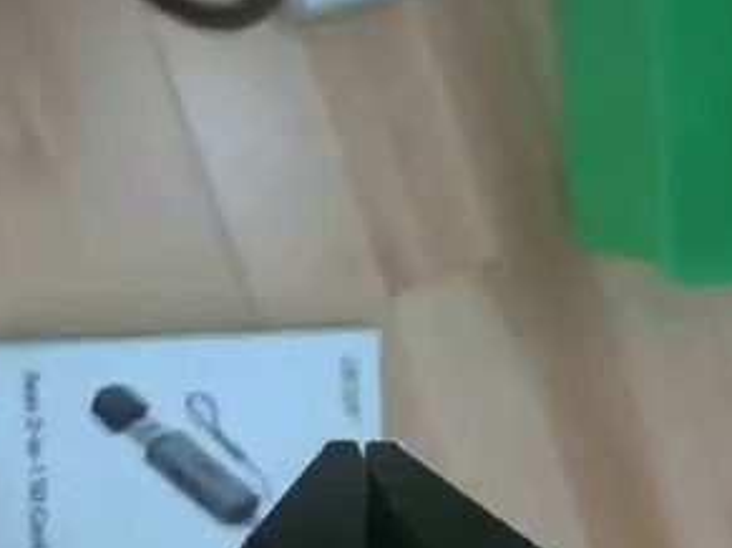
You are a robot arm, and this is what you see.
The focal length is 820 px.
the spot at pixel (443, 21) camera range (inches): 11.3
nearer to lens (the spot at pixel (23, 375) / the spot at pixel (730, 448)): spot at pixel (23, 375)
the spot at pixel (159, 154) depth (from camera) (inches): 9.6
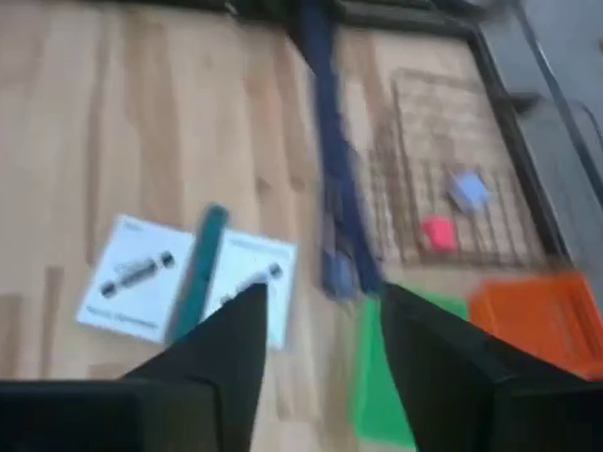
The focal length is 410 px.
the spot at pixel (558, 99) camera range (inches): 84.3
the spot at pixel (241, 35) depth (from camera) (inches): 23.2
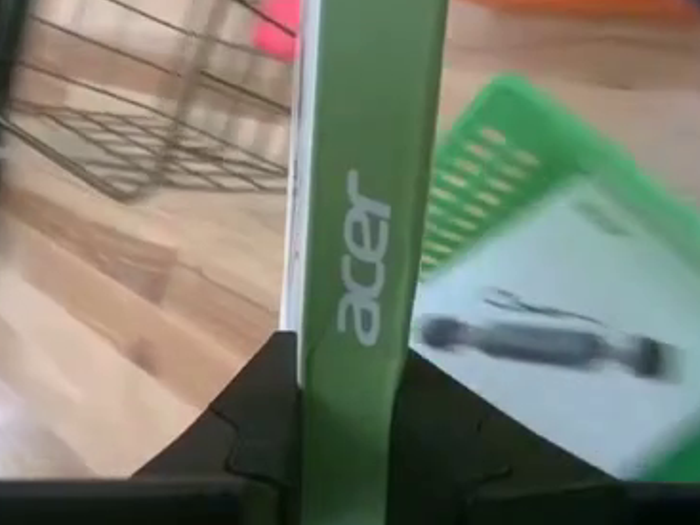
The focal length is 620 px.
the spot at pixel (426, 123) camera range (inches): 2.8
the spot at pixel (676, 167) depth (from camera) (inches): 9.4
